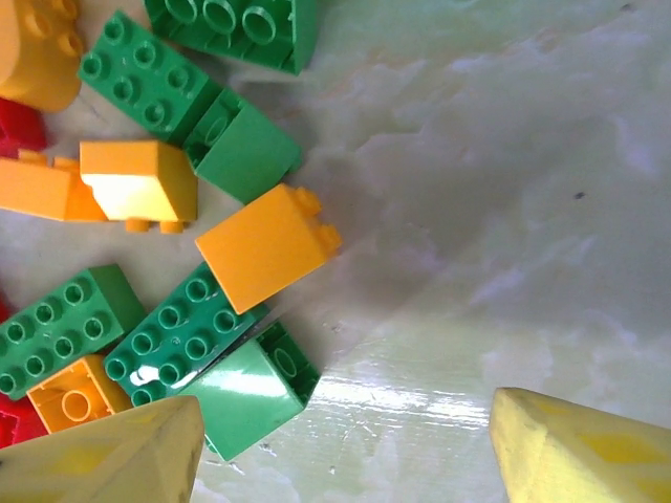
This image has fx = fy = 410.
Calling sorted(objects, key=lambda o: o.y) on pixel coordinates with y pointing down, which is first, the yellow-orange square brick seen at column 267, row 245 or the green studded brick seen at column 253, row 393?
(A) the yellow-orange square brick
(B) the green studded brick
(A)
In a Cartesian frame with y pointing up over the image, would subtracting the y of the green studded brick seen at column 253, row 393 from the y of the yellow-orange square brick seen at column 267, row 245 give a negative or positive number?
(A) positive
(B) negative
(A)
